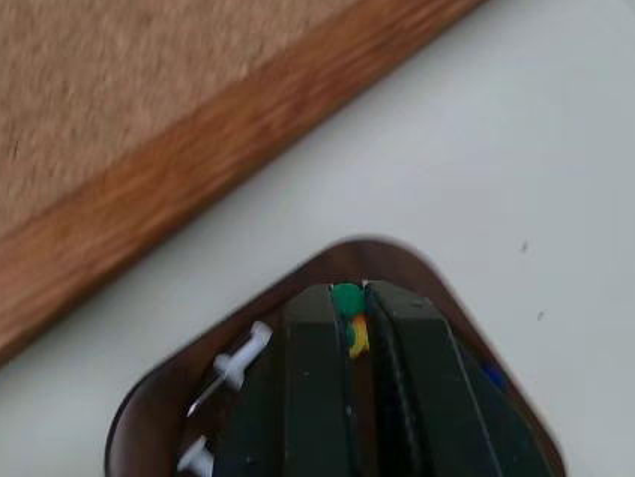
> What depth would a depth sensor at the camera report for the tray @ (155,407) in mm?
111
> i need the depth for the spot at (189,386)
Use mm.
114
> I'd like the distance from the camera to the spot at (171,2). Use mm.
140
> Tell me the distance from the viewpoint to the spot at (192,201). Use mm.
127
> I'm trying to figure out how much farther back the spot at (210,45) is than the spot at (56,318). Any idea in mm?
25
